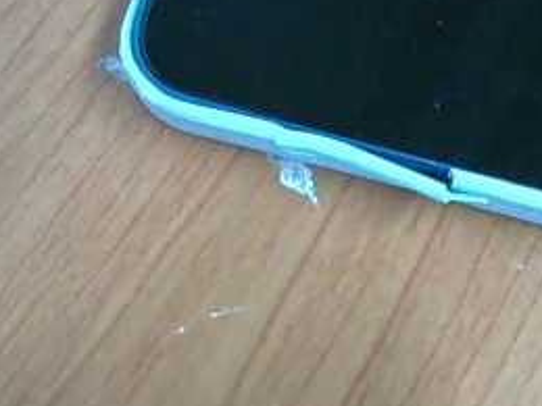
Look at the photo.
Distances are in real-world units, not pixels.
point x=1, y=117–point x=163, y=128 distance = 29 millimetres
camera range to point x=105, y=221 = 150 millimetres
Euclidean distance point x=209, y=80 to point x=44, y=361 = 54 millimetres
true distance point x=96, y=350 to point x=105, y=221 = 22 millimetres
